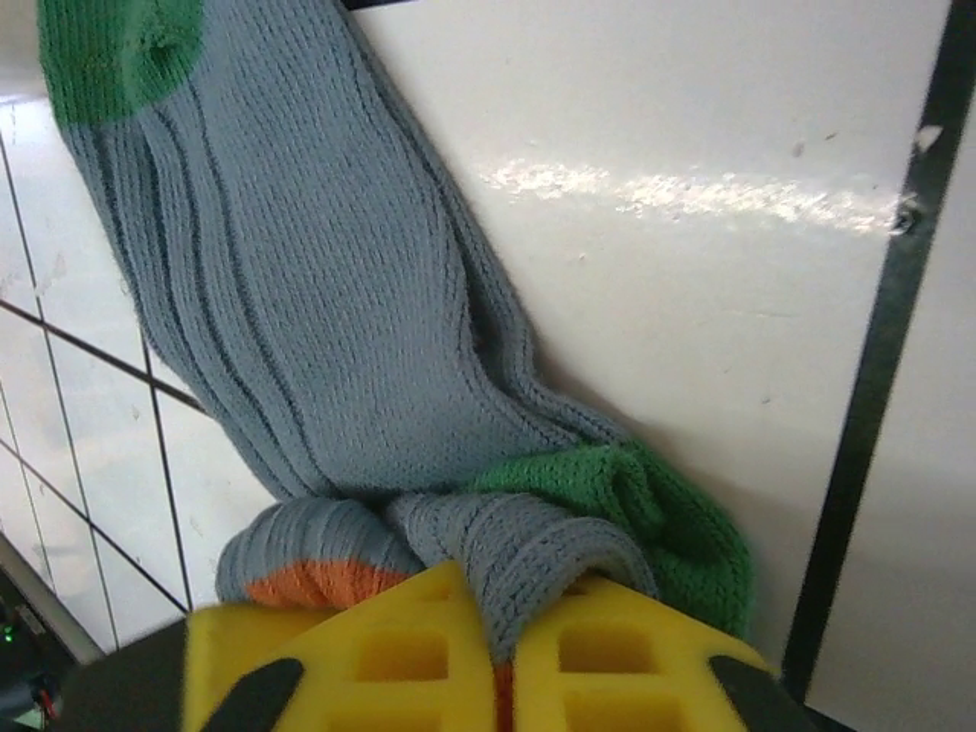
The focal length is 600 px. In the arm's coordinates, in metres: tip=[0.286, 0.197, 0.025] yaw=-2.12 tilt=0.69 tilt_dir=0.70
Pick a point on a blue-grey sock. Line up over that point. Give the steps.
Blue-grey sock: at (290, 290)
Going straight down, the gripper lands at: (563, 544)
Error right in the image: about -0.057 m
Error up in the image: about 0.043 m
Image right, in the arm's axes = (cos(yaw), sin(yaw)) = (cos(-2.12), sin(-2.12)) = (-0.522, -0.853)
Image up, in the arm's axes = (-sin(yaw), cos(yaw)) = (0.853, -0.522)
Move = error right * image right + error up * image up = -0.057 * (-0.522, -0.853) + 0.043 * (0.853, -0.522) = (0.066, 0.026) m
New position = tip + move = (0.286, 0.197) + (0.066, 0.026) = (0.352, 0.223) m
Distance to move = sqrt(0.066^2 + 0.026^2) = 0.071 m
Lined up already (within 0.02 m)? 0.071 >= 0.02, so no
